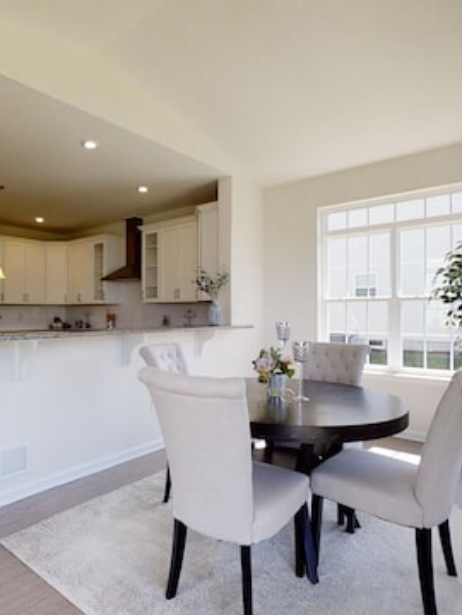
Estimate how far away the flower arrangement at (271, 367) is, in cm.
239.5
